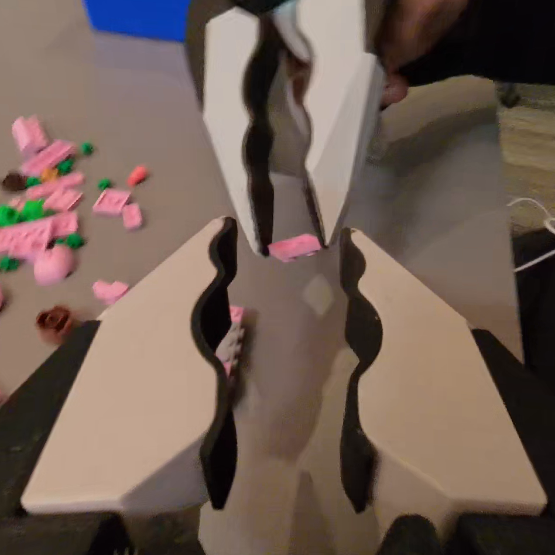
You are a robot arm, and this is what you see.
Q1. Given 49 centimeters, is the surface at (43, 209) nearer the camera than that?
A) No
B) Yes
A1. B

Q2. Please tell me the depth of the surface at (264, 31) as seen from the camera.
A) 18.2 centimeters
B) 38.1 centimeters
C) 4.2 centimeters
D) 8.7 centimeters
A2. A

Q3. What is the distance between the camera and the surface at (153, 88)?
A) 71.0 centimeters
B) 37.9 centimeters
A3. B

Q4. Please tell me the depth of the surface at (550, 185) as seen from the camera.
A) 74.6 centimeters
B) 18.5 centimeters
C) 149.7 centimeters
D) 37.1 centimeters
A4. C

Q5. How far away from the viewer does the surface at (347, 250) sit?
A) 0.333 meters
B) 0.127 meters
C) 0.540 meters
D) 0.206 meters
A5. B

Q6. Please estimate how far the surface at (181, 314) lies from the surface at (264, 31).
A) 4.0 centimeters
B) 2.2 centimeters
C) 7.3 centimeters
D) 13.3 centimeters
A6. D

